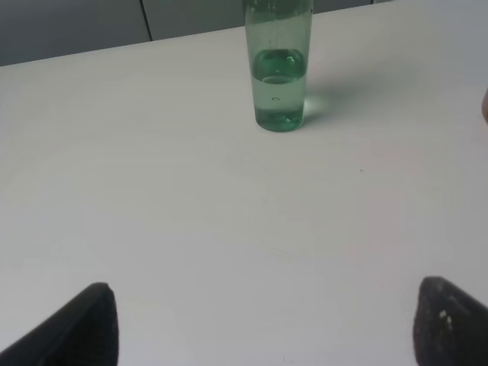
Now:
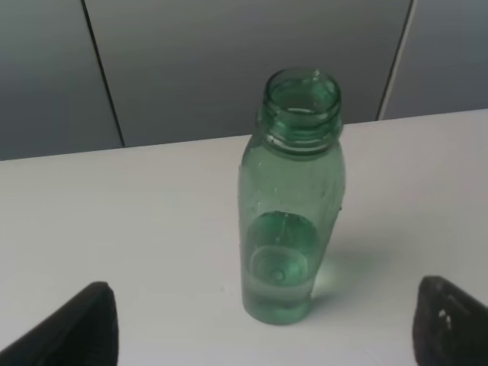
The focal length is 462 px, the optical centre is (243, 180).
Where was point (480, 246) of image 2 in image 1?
[436, 78]
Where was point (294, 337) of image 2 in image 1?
[293, 138]
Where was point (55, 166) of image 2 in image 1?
[106, 55]
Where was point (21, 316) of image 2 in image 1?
[97, 139]
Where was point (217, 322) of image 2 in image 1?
[237, 134]
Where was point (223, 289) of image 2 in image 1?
[239, 117]
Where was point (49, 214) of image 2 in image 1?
[106, 83]
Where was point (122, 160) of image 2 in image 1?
[156, 48]
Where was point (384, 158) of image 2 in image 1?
[363, 31]
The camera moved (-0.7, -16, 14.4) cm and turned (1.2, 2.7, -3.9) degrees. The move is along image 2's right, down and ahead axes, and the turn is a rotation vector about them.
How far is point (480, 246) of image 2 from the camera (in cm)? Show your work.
Same point in image 1: (436, 78)
Lens distortion: small
Without the rotation = (436, 78) rotated by (-1.2, -2.7, 3.9) degrees = (416, 102)
Shift in y = 102 - 246 = -144 px
Pixels from centre = 102 - 180 = -78 px
Depth = (focal length * move down - pixels from centre * move ahead) / shift = (462 * (-16) - (-78) * 14.4) / (-144) = (-7392 - (-1123.2)) / (-144) = -6268.8 / (-144) = 43.5 cm
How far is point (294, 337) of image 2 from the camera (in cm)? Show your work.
Same point in image 1: (293, 138)
Lens distortion: small
Without the rotation = (293, 138) rotated by (-1.2, -2.7, 3.9) degrees = (273, 151)
Shift in y = 151 - 337 = -186 px
Pixels from centre = 151 - 180 = -29 px
Depth = (focal length * move down - pixels from centre * move ahead) / shift = (462 * (-16) - (-29) * 14.4) / (-186) = (-7392 - (-417.6)) / (-186) = -6974.4 / (-186) = 37.5 cm
